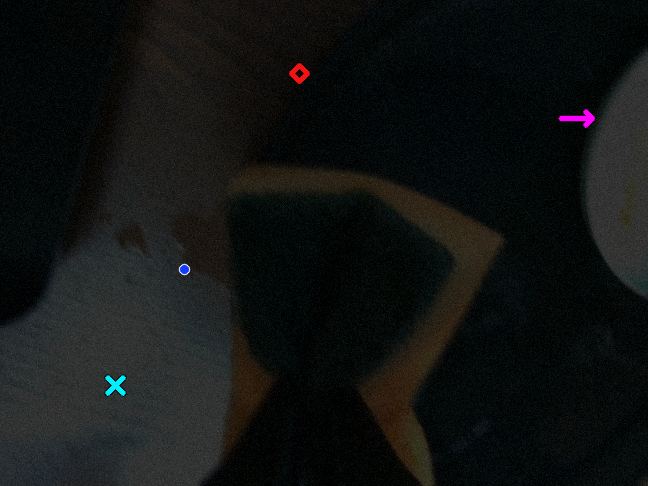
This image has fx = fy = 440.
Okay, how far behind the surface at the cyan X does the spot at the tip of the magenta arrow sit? About 39 mm
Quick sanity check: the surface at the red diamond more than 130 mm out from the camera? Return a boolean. True
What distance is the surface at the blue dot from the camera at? About 227 mm
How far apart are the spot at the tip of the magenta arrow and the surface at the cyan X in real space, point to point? About 314 mm
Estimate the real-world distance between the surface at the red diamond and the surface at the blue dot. About 118 mm
